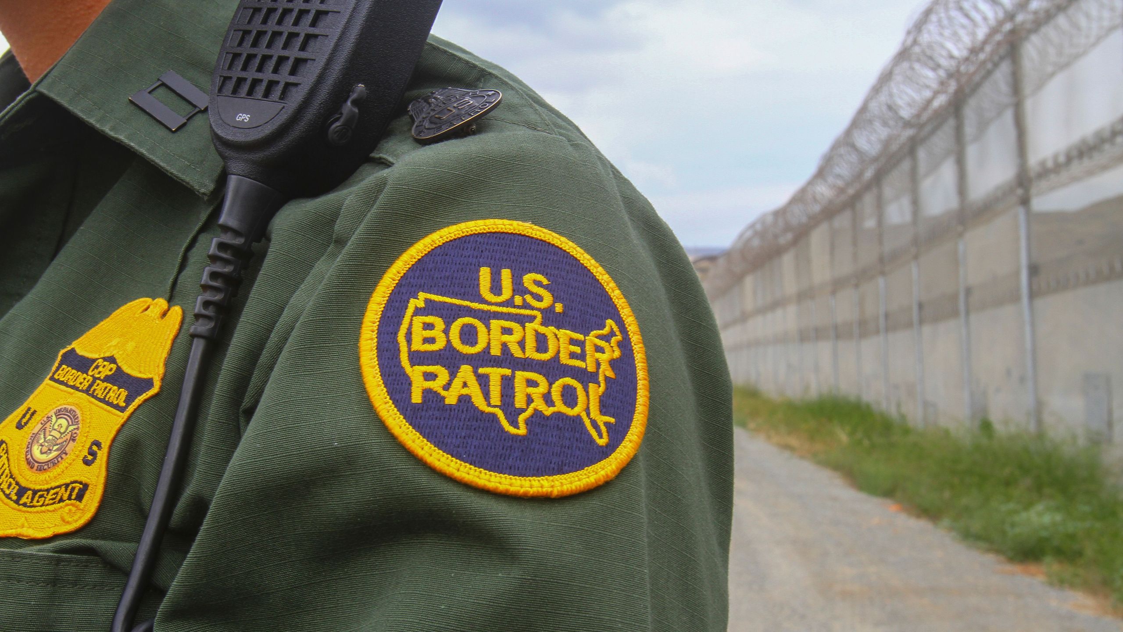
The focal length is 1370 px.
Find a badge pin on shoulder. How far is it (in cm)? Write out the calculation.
Location: (450, 113)
Edge pixels: (413, 125), (502, 96)
Span in pixels = √((502 - 413)² + (125 - 96)²) = 94 px
True span ≈ 3.1 cm
Depth = focal length × true span / span in pixels = 1370 × 3.1 / 94 = 45.2 cm
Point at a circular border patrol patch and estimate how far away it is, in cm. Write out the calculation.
Location: (506, 359)
Edge pixels: (386, 271), (634, 453)
Span in pixels = √((634 - 386)² + (453 - 271)²) = 308 px
True span ≈ 8.8 cm
Depth = focal length × true span / span in pixels = 1370 × 8.8 / 308 = 39.1 cm
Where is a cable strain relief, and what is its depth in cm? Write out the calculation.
Location: (233, 250)
Edge pixels: (200, 336), (257, 182)
Span in pixels = √((257 - 200)² + (336 - 182)²) = 164 px
True span ≈ 5.4 cm
Depth = focal length × true span / span in pixels = 1370 × 5.4 / 164 = 45.1 cm
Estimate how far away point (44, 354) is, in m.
0.47
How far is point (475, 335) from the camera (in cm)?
39.0
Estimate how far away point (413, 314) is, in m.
0.40
